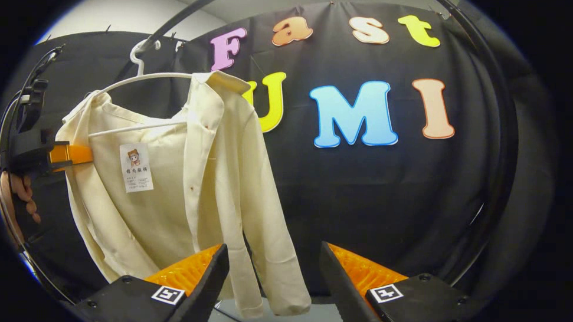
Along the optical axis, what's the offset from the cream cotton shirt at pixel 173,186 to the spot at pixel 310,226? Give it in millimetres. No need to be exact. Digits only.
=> 541
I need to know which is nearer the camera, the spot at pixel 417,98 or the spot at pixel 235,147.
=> spot at pixel 235,147
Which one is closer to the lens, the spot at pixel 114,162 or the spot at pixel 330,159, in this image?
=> spot at pixel 114,162
